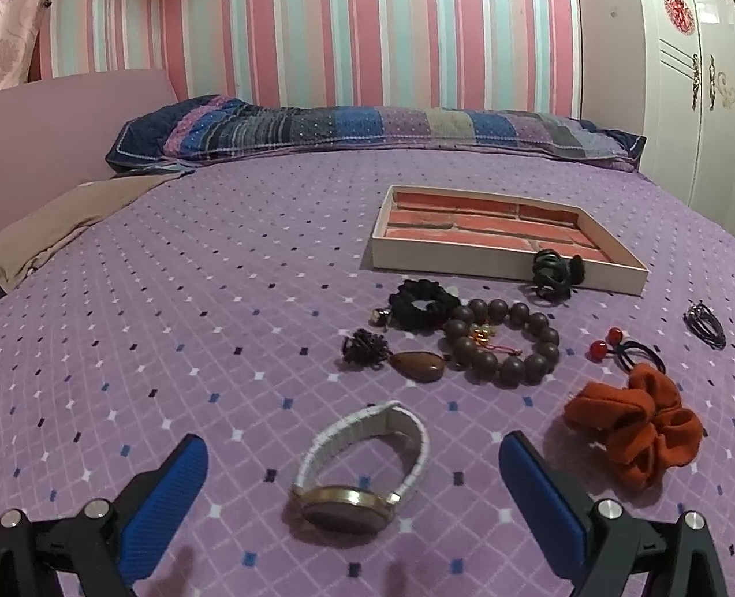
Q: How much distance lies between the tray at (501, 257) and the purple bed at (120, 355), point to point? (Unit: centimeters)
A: around 37.8 cm
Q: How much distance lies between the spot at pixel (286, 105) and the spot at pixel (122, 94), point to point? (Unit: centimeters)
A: around 86.0 cm
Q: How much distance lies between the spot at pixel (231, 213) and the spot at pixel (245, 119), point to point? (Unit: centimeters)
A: around 94.0 cm
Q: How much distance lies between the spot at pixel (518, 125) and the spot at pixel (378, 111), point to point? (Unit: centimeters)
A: around 53.2 cm
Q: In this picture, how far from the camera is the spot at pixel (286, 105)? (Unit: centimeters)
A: around 166.8 cm
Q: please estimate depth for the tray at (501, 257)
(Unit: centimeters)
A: around 34.9 cm
